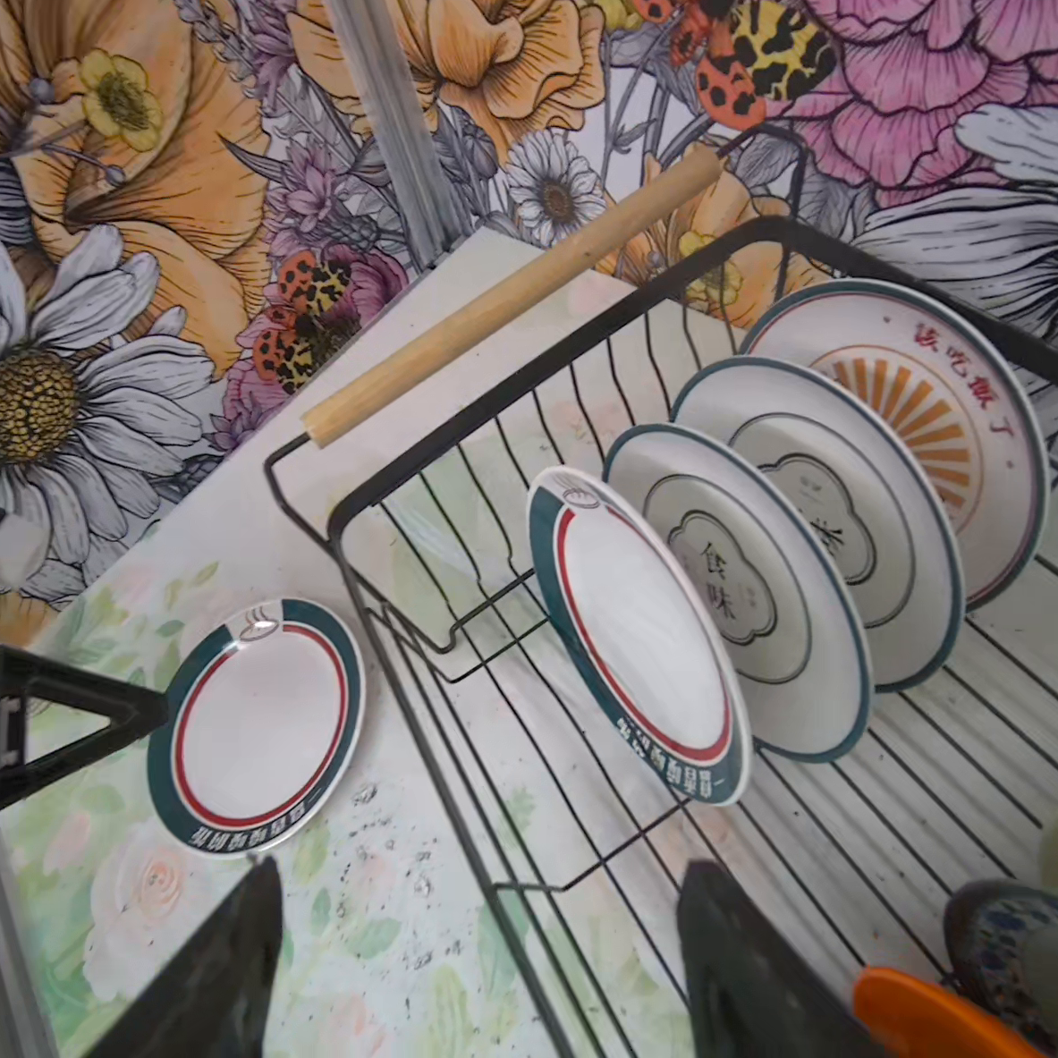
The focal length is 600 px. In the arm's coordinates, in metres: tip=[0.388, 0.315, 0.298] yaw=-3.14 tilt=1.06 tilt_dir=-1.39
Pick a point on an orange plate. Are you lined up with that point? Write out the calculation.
Orange plate: at (918, 1019)
Going straight down, the gripper lands at: (627, 940)
Error right in the picture ≈ 0.103 m
Error up in the picture ≈ -0.024 m
Picture right, in the arm's axes = (cos(yaw), sin(yaw)) = (cos(-3.14), sin(-3.14)) = (-1.000, -0.002)
Picture up, in the arm's axes = (-sin(yaw), cos(yaw)) = (0.002, -1.000)
Move = error right × picture right + error up × picture up = 0.103 × (-1.000, -0.002) + (-0.024) × (0.002, -1.000) = (-0.103, 0.024) m
Target = tip + move = (0.388, 0.315) + (-0.103, 0.024) = (0.285, 0.339) m
Distance to move = √((-0.103)² + 0.024²) = 0.106 m
Lined up (within 0.02 m)? 0.106 ≥ 0.02, so no
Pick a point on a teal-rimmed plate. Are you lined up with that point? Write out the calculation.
Teal-rimmed plate: at (250, 750)
Going straight down, the gripper lands at: (627, 940)
Error right in the picture ≈ -0.260 m
Error up in the picture ≈ 0.116 m
Picture right, in the arm's axes = (cos(yaw), sin(yaw)) = (cos(-3.14), sin(-3.14)) = (-1.000, -0.002)
Picture up, in the arm's axes = (-sin(yaw), cos(yaw)) = (0.002, -1.000)
Move = error right × picture right + error up × picture up = -0.260 × (-1.000, -0.002) + 0.116 × (0.002, -1.000) = (0.260, -0.115) m
Target = tip + move = (0.388, 0.315) + (0.260, -0.115) = (0.648, 0.200) m
Distance to move = √(0.260² + (-0.115)²) = 0.284 m
Lined up (within 0.02 m)? 0.284 ≥ 0.02, so no
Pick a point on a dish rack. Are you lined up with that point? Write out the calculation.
Dish rack: at (852, 840)
Going straight down, the gripper lands at: (627, 940)
Error right in the picture ≈ 0.123 m
Error up in the picture ≈ 0.042 m
Picture right, in the arm's axes = (cos(yaw), sin(yaw)) = (cos(-3.14), sin(-3.14)) = (-1.000, -0.002)
Picture up, in the arm's axes = (-sin(yaw), cos(yaw)) = (0.002, -1.000)
Move = error right × picture right + error up × picture up = 0.123 × (-1.000, -0.002) + 0.042 × (0.002, -1.000) = (-0.123, -0.042) m
Target = tip + move = (0.388, 0.315) + (-0.123, -0.042) = (0.265, 0.273) m
Distance to move = √((-0.123)² + (-0.042)²) = 0.130 m
Lined up (within 0.02 m)? 0.130 ≥ 0.02, so no
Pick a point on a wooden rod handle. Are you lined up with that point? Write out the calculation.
Wooden rod handle: at (525, 288)
Going straight down, the gripper lands at: (627, 940)
Error right in the picture ≈ 0.000 m
Error up in the picture ≈ 0.261 m
Picture right, in the arm's axes = (cos(yaw), sin(yaw)) = (cos(-3.14), sin(-3.14)) = (-1.000, -0.002)
Picture up, in the arm's axes = (-sin(yaw), cos(yaw)) = (0.002, -1.000)
Move = error right × picture right + error up × picture up = 0.000 × (-1.000, -0.002) + 0.261 × (0.002, -1.000) = (0.001, -0.261) m
Target = tip + move = (0.388, 0.315) + (0.001, -0.261) = (0.389, 0.054) m
Distance to move = √(0.001² + (-0.261)²) = 0.261 m
Lined up (within 0.02 m)? 0.261 ≥ 0.02, so no
